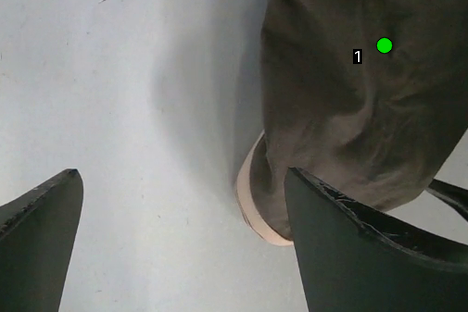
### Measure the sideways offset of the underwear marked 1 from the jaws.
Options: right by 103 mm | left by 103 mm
right by 103 mm

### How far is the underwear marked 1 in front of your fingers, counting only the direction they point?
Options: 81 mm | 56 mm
81 mm

